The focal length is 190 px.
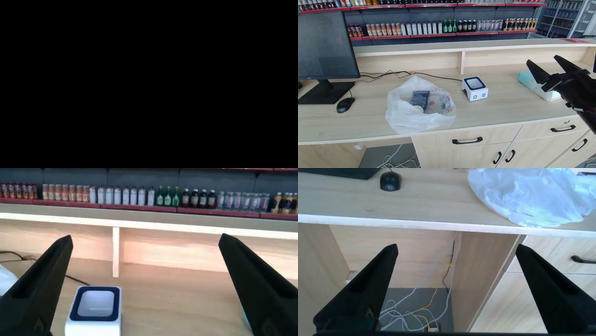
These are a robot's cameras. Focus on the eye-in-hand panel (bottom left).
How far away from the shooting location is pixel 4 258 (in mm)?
595

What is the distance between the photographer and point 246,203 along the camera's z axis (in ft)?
6.00

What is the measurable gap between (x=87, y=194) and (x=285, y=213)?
1933mm

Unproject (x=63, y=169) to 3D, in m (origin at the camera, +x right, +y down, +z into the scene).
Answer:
(-0.977, -0.940, 2.072)

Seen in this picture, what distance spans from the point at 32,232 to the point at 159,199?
1.49m

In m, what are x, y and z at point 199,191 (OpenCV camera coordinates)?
(0.522, -0.630, 2.028)

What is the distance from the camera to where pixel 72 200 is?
6.713 feet

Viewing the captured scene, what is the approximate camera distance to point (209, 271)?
617 mm

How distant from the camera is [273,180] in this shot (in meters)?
1.92

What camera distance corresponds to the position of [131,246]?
64.5 cm

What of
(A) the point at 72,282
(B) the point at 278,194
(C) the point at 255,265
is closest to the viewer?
(C) the point at 255,265

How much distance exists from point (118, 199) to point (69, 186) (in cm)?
56.4

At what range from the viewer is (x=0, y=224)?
639 millimetres

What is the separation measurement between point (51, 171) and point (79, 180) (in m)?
0.35

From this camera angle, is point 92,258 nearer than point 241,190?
Yes

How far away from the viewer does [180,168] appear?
1958mm

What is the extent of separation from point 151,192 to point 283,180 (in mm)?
1263

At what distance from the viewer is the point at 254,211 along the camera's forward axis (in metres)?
1.83

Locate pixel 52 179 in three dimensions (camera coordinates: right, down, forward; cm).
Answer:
(-113.5, -84.4, 212.4)

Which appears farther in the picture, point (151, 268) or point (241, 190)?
point (241, 190)

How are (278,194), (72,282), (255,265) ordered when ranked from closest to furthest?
(255,265) < (72,282) < (278,194)

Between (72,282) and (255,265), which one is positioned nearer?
(255,265)

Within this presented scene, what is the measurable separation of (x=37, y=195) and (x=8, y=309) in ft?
8.06
